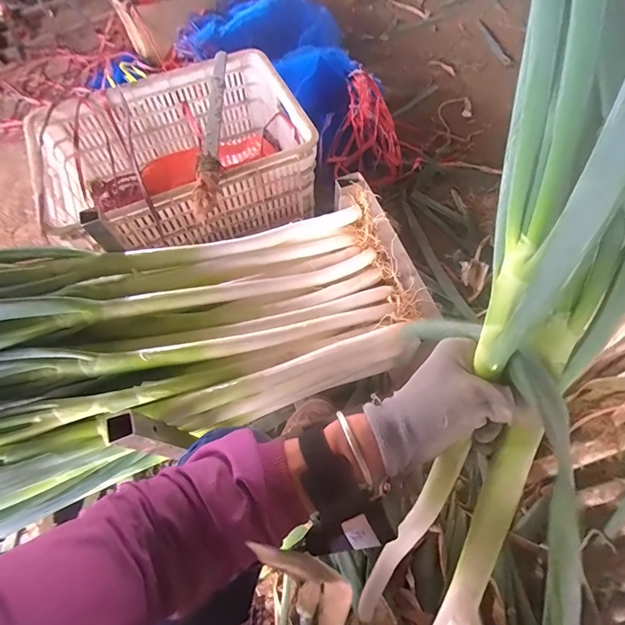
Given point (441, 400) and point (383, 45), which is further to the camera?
point (383, 45)

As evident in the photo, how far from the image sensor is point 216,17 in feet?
4.044

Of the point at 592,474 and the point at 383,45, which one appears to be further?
the point at 383,45

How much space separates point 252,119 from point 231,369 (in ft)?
2.526

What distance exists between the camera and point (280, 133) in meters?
0.934

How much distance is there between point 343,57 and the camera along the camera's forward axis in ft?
3.506

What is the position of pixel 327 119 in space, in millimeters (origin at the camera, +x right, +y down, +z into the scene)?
(39, -513, 1017)

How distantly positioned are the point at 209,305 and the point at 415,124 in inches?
43.65

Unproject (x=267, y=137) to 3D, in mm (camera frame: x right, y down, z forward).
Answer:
(-110, -432, 947)

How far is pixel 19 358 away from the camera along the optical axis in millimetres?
403

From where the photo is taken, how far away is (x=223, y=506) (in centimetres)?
26.4

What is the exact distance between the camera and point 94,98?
29.78 inches

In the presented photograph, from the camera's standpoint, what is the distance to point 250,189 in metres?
0.760

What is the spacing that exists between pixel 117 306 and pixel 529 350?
441 millimetres

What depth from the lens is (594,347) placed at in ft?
0.922

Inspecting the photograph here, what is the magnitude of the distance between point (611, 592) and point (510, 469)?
52.4cm

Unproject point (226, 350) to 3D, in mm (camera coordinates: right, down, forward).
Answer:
(-108, 47, 477)

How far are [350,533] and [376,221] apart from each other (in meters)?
0.415

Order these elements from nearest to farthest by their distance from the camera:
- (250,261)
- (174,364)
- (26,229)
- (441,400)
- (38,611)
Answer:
(38,611) < (441,400) < (174,364) < (250,261) < (26,229)

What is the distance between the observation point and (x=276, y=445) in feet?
0.994

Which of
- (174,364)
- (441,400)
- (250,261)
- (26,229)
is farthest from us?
(26,229)

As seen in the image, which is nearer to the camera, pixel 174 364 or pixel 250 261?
pixel 174 364

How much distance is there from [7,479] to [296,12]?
1433 millimetres
